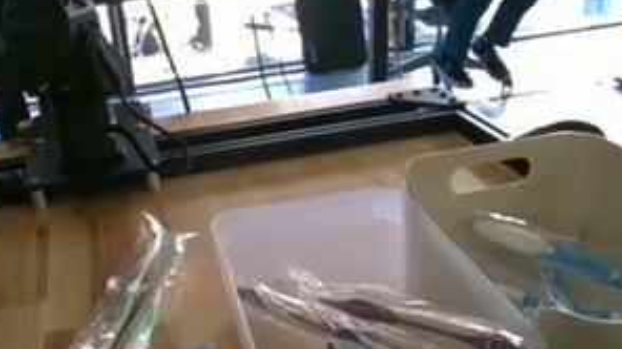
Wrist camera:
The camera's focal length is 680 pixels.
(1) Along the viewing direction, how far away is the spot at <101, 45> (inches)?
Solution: 23.3
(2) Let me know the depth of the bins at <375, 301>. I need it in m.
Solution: 0.390
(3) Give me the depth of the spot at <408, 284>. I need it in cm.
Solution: 44.7
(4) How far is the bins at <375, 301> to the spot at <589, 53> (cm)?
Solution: 381.2
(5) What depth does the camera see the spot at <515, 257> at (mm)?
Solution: 438
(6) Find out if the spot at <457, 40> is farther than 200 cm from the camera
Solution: Yes.
